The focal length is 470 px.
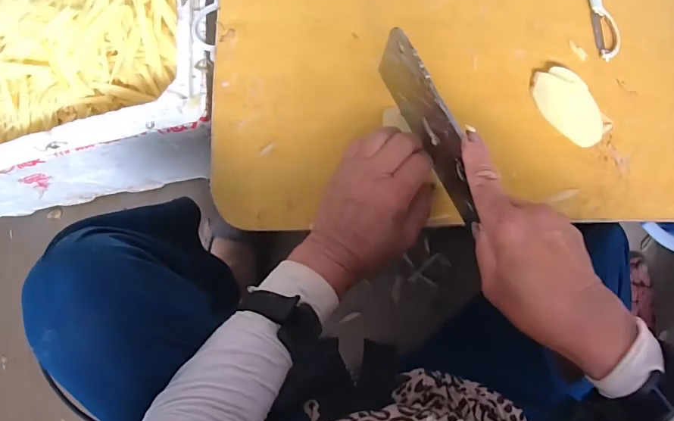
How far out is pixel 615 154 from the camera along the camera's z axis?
0.432m

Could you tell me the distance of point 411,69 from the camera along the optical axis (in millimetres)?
344

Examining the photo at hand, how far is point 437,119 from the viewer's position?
0.346m

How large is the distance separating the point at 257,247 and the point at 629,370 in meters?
0.488

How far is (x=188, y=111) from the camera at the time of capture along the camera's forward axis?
16.80 inches

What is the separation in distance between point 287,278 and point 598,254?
332 millimetres

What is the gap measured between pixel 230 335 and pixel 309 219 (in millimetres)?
147

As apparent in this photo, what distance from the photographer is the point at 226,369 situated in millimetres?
280

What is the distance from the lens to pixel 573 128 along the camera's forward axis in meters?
0.422

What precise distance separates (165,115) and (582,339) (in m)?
0.398

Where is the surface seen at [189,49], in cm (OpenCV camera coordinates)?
(-14.6, -16.3, 42.9)

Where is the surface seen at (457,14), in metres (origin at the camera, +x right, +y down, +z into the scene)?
(0.122, -0.206, 0.443)

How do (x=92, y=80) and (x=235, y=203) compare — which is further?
(x=92, y=80)

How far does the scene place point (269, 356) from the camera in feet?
0.978

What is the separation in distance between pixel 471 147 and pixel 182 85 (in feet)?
0.912

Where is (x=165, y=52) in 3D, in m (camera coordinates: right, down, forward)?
(-0.195, -0.184, 0.489)

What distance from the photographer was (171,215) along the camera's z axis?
1.674 ft

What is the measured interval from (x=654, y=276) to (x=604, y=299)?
61.2 cm

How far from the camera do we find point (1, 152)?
1.378ft
